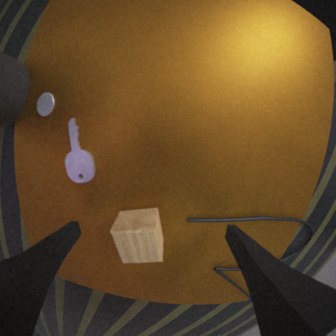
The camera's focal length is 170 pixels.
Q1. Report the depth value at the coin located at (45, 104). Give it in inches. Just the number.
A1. 3.7

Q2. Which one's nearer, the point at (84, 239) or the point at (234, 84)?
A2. point at (234, 84)

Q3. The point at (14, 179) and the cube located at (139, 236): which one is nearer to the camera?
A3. cube located at (139, 236)

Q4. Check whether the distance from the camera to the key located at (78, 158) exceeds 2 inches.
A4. yes

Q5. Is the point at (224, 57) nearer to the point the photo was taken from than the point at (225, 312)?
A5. yes

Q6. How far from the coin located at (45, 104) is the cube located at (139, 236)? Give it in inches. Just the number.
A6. 4.5

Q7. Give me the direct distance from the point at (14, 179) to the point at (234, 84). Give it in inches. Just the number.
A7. 8.0

